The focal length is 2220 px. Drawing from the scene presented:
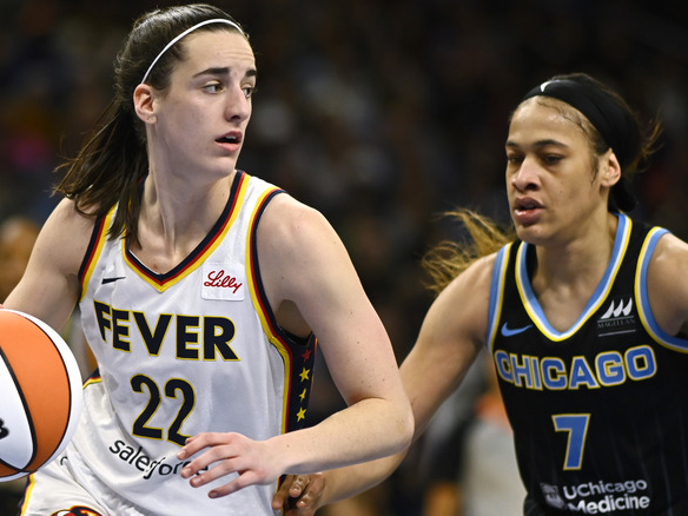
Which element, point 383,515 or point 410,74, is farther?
point 410,74

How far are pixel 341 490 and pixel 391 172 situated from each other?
12.7 metres

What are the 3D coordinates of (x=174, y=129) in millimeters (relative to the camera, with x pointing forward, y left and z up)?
(6809, 519, 396)

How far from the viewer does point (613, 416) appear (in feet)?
24.5

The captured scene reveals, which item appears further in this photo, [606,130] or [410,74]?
[410,74]

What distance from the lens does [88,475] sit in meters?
7.12

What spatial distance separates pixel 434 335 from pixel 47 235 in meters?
1.62

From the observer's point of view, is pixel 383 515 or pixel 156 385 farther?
pixel 383 515

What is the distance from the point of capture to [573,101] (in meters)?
7.68

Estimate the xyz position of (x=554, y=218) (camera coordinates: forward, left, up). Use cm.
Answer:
(753, -71, 13)

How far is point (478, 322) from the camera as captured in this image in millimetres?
8103

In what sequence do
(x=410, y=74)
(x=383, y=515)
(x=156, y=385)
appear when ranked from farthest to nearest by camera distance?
(x=410, y=74)
(x=383, y=515)
(x=156, y=385)

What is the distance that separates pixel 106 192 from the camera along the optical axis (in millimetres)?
7441

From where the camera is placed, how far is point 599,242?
7.72 meters

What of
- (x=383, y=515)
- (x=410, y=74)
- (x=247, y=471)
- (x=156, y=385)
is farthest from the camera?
(x=410, y=74)

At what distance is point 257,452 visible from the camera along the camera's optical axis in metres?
5.80

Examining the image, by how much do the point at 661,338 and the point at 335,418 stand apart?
1465 mm

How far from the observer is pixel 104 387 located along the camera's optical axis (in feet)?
24.2

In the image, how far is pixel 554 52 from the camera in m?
22.2

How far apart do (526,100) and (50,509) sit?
234 cm

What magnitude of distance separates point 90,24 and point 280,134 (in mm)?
2566

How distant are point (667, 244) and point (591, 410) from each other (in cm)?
61

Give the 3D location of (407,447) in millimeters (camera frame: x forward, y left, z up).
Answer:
(6946, -197, -591)
